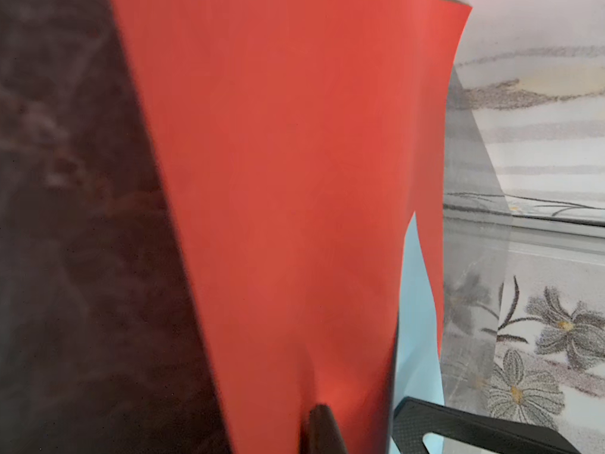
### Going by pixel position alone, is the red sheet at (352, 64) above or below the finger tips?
Above

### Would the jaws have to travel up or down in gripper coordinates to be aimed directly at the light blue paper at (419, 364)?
Down

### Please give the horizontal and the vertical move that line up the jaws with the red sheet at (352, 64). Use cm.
1 cm right, then 7 cm up

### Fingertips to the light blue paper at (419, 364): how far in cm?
Approximately 11 cm

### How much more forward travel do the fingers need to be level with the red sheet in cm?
Approximately 4 cm

